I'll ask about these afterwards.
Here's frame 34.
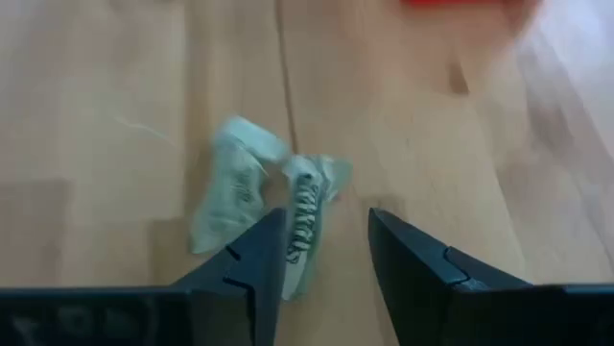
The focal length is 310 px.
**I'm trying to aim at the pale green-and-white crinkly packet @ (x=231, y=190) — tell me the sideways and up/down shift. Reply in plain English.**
Go 1.5 inches left and 0.3 inches up.

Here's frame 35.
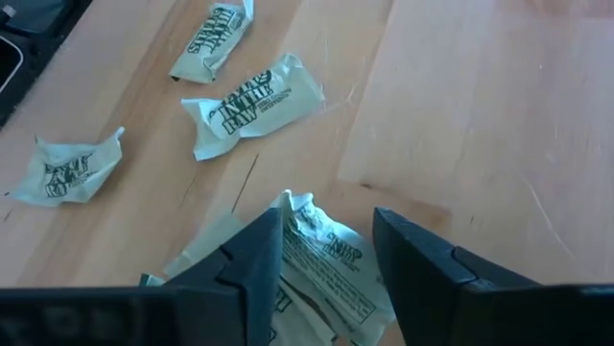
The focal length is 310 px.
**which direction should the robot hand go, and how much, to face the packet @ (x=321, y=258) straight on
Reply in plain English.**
Shift 0.2 inches left and 0.3 inches down.

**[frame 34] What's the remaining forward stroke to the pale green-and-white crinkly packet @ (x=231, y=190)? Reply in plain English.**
That'd be 0.5 inches.

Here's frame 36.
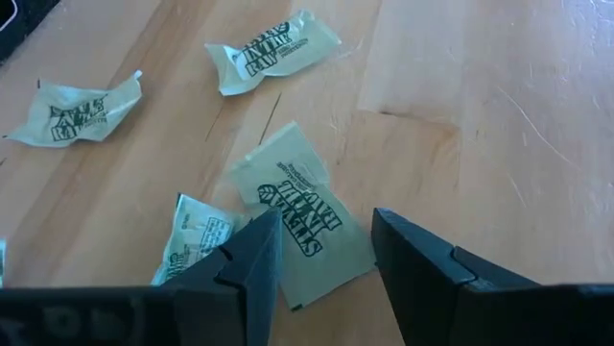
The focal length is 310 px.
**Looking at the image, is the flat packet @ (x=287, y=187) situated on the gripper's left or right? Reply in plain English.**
The answer is left.

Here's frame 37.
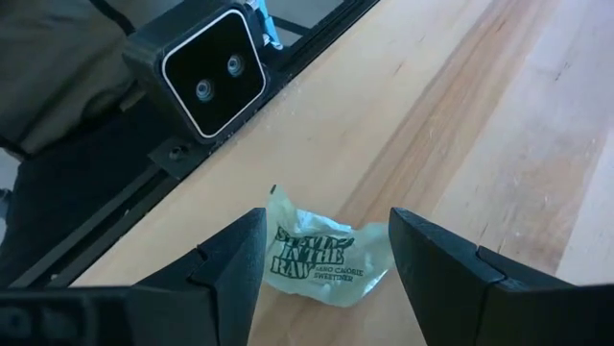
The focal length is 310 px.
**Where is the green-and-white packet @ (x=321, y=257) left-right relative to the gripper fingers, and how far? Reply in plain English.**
Just about 0.2 inches left.

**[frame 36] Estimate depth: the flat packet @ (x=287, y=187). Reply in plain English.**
The depth is 4.5 inches.

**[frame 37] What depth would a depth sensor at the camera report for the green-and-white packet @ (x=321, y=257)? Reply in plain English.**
4.4 inches.

